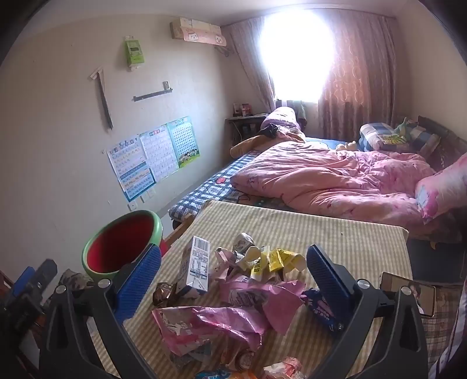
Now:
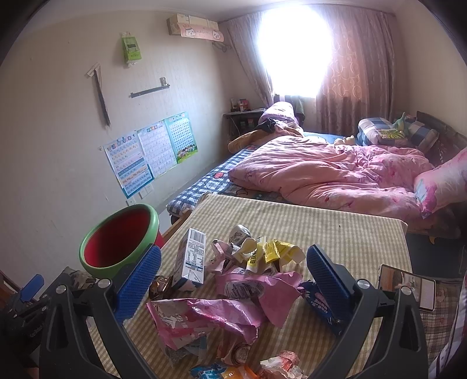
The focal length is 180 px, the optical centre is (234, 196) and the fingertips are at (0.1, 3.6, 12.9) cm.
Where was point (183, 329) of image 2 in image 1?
[188, 335]
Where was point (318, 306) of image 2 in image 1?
[320, 314]
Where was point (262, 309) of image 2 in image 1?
[266, 317]
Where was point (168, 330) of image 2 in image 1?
[173, 337]
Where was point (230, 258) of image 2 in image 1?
[234, 266]
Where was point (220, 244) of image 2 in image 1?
[224, 252]
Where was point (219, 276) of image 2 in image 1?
[223, 284]
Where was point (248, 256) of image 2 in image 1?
[252, 264]
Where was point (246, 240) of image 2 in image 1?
[250, 249]
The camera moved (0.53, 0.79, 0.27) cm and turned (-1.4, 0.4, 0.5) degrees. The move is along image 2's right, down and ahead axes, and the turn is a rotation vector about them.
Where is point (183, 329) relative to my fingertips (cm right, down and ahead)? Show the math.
Same point in image 1: (188, 335)
Lens distortion: too large to triangulate
Depth by eye ≈ 17.8 cm
Right of the camera ≈ -6.5 cm
Down from the camera ≈ 17.0 cm
From the fingertips = (right, down, depth) - fingertips = (-6.5, 17.0, 17.8) - (0.1, 3.6, 12.9) = (-6.6, 13.4, 4.9) cm
Would the fingertips close on that exact spot? no
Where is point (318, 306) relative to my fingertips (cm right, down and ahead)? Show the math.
Same point in image 1: (320, 314)
Lens distortion: too large to triangulate
Depth by eye ≈ 19.2 cm
Right of the camera ≈ 11.5 cm
Down from the camera ≈ 15.0 cm
From the fingertips = (right, down, depth) - fingertips = (11.5, 15.0, 19.2) - (0.1, 3.6, 12.9) = (11.4, 11.4, 6.3) cm
Would the fingertips close on that exact spot? no
